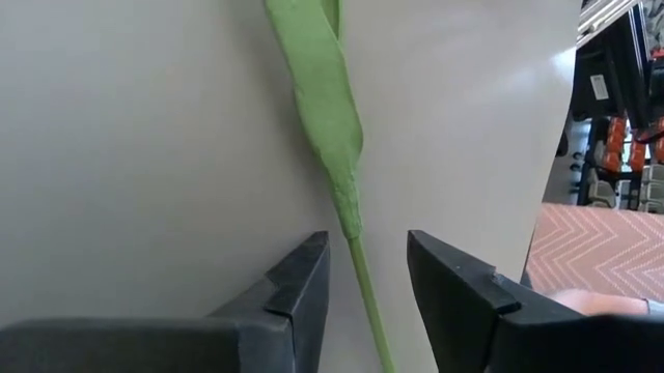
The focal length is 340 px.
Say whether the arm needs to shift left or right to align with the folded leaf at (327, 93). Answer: left
